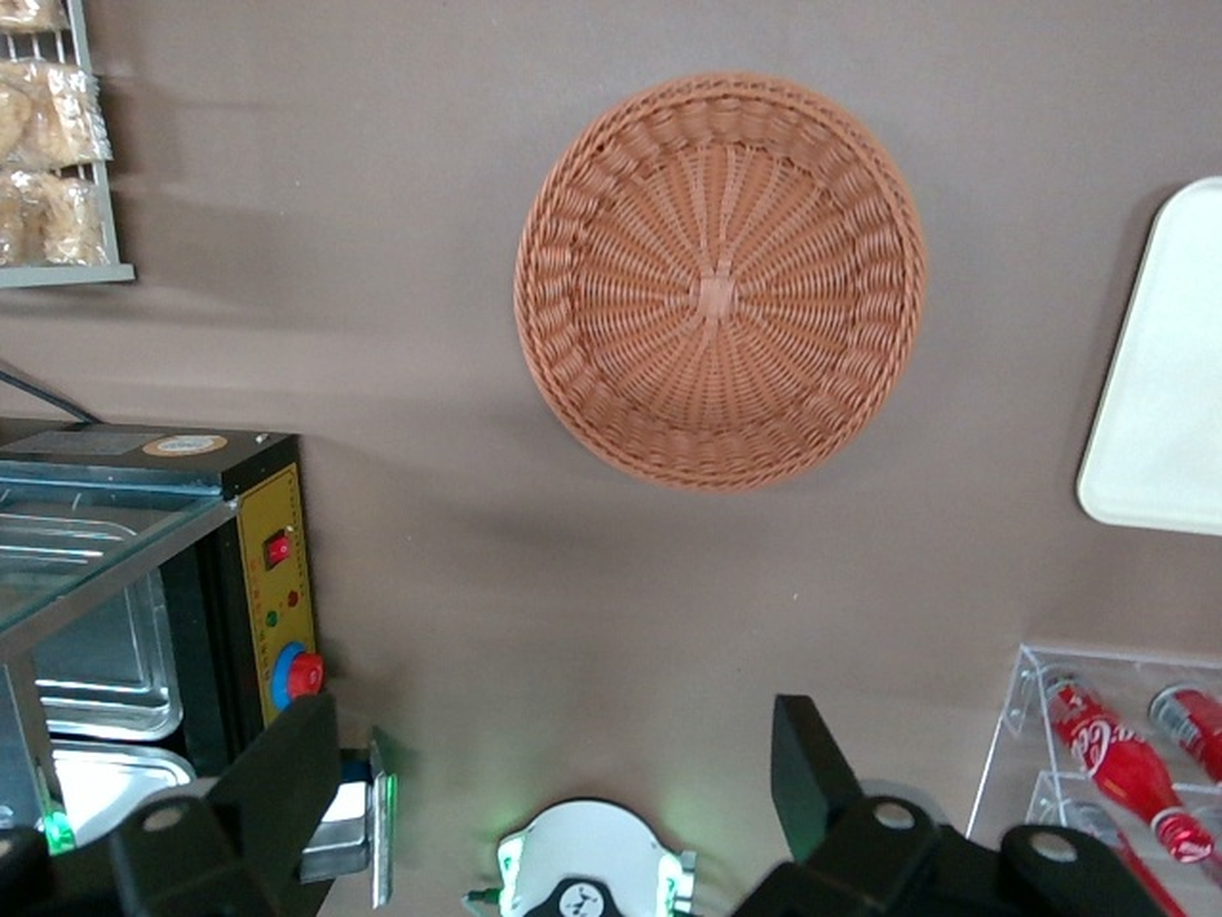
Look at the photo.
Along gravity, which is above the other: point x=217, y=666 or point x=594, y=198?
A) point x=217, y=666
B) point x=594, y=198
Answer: A
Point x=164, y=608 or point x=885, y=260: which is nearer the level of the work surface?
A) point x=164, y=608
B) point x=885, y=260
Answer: B
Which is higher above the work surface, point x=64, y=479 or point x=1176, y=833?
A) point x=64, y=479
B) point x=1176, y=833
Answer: B
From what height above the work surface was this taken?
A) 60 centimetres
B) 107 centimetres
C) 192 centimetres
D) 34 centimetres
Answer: A
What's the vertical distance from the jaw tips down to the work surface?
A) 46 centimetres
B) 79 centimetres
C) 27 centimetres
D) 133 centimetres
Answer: A
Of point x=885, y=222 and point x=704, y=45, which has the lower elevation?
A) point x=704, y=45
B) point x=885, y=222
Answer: A
